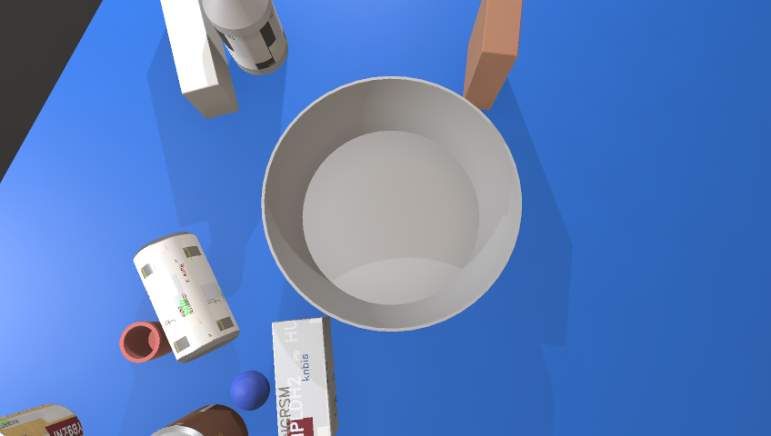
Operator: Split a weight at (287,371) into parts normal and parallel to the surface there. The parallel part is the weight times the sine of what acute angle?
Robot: 0 deg
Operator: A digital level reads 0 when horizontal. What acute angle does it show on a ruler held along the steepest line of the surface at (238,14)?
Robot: 56 deg
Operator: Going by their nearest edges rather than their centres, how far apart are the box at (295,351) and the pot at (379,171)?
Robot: 10 mm
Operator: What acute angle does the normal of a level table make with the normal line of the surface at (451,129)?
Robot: 75 deg
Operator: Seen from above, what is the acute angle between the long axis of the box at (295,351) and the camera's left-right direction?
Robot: 84 deg
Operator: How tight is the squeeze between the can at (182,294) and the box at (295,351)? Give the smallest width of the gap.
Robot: 42 mm
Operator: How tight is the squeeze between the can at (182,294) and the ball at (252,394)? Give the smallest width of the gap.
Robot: 35 mm
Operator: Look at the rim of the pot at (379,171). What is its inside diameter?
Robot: 241 mm
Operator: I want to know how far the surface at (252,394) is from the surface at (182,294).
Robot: 122 mm
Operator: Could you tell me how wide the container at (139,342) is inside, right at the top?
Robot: 32 mm
